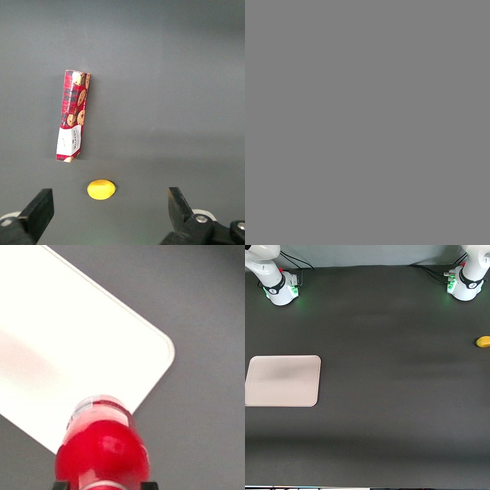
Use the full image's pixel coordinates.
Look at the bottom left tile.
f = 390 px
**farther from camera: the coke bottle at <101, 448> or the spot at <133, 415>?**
spot at <133, 415>

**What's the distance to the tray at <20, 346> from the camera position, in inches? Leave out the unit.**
24

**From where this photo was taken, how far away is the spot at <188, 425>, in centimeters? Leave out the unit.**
61

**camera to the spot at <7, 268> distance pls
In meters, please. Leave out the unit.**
0.59

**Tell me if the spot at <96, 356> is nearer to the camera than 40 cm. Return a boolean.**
False

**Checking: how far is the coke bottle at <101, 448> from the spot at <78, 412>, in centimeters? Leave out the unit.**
6

